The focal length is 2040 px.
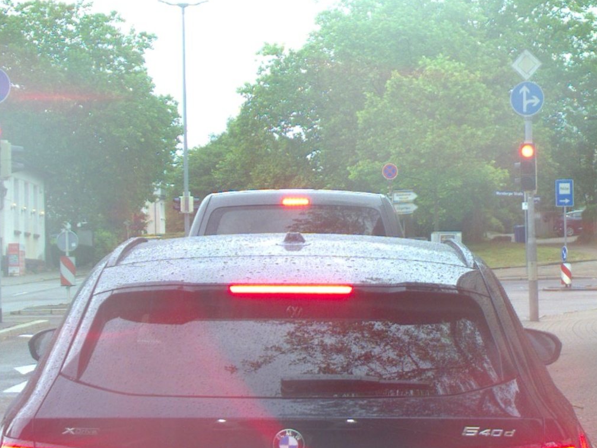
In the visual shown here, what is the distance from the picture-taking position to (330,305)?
5603mm

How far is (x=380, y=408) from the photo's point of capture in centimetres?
528

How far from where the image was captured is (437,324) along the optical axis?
533 cm

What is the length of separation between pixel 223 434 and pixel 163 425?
0.53ft

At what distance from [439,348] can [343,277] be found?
32cm

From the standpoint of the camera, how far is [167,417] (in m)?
5.36

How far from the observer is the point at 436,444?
17.5 ft

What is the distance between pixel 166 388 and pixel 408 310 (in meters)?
0.67

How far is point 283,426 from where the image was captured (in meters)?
5.33

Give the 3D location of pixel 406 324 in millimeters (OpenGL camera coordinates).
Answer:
(281, -259, -5298)

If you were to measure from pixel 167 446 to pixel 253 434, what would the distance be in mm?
234

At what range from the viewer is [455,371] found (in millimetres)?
5284

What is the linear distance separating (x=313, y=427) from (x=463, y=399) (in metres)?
0.40

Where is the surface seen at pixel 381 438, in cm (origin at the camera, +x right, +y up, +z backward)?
(21, -55, -527)

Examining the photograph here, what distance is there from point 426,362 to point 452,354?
124 mm

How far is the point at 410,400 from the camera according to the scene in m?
5.30

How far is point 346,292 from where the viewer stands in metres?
5.30

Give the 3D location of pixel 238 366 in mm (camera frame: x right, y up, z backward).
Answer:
(-157, -369, -5318)
